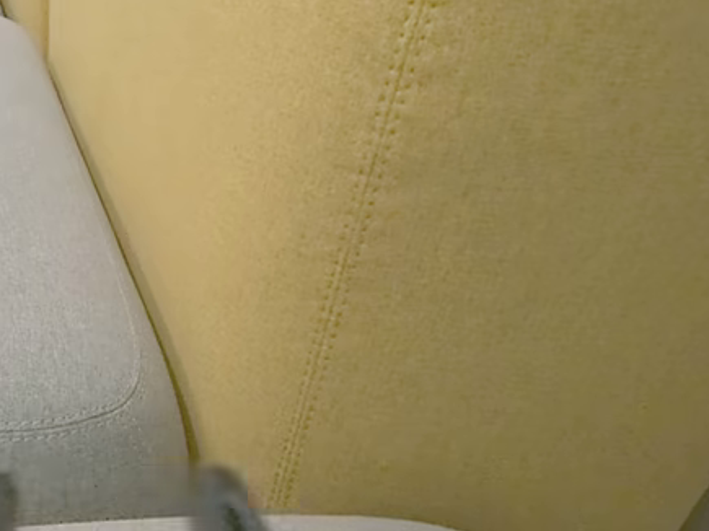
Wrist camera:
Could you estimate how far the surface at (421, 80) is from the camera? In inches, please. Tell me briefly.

14.1 in, roughly.

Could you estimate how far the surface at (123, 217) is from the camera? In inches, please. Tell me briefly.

25.9 in, roughly.

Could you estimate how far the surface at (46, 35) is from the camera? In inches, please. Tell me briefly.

50.4 in, roughly.

